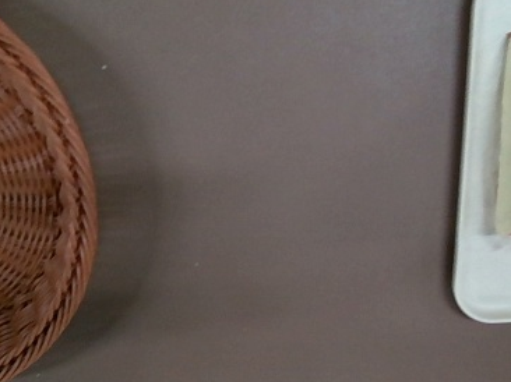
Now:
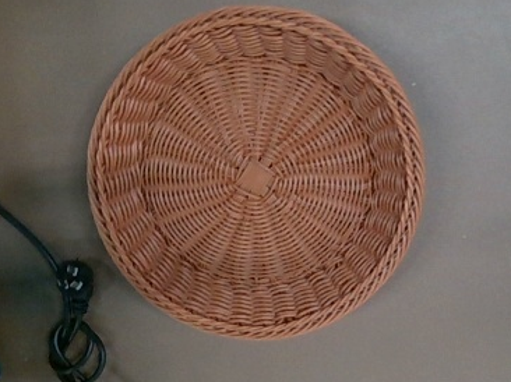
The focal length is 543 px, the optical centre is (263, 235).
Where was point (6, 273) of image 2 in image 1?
out of view
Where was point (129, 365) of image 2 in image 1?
out of view
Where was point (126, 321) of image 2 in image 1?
out of view
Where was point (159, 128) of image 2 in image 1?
out of view
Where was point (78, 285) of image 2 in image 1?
out of view
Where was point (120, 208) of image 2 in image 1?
out of view
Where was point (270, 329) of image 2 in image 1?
out of view
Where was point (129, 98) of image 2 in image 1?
out of view
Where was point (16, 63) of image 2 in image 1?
out of view
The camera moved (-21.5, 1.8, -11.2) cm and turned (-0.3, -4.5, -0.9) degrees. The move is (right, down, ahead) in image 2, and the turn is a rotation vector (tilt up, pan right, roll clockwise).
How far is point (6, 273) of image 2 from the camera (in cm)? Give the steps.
Same point in image 1: out of view, so can't triangulate
Estimated depth ≈ 56.4 cm
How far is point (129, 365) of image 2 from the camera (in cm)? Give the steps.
Same point in image 1: out of view, so can't triangulate
Estimated depth ≈ 58.7 cm
